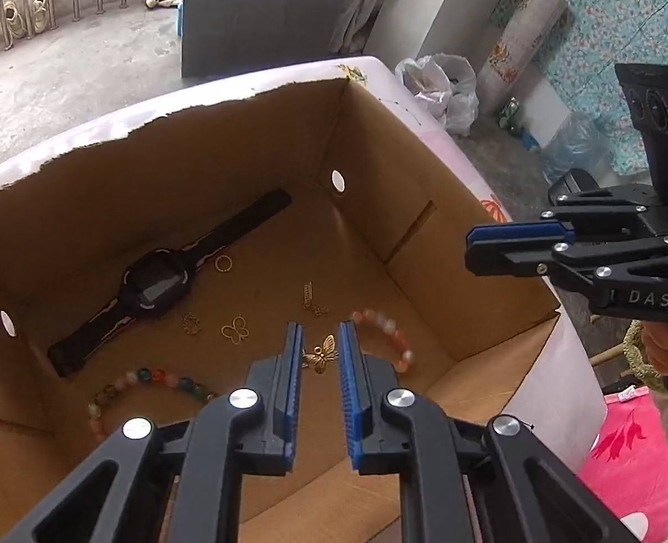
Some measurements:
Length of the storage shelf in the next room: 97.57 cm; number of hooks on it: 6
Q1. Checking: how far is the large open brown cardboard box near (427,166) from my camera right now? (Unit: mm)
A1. Around 208 millimetres

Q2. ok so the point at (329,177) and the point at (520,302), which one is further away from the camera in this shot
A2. The point at (329,177)

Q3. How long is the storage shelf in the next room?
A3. The storage shelf in the next room is 97.57 cm long.

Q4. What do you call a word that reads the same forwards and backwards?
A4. A palindrome

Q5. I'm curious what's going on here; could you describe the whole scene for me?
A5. A dark gripper with blue-edged fingers reaches into an open cardboard box holding a black watch, beaded bracelets and small gold-coloured trinkets. The box rests on a pale patterned cloth. Behind it are a grey floor, clear plastic bags and some floral fabric.

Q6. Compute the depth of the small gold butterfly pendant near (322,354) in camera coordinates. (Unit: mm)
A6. Around 234 millimetres

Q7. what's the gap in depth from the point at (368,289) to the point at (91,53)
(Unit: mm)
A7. Around 711 millimetres

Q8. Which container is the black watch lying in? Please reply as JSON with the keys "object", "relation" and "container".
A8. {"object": "black watch", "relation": "in", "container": "cardboard box"}

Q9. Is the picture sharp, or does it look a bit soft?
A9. A bit soft and slightly grainy

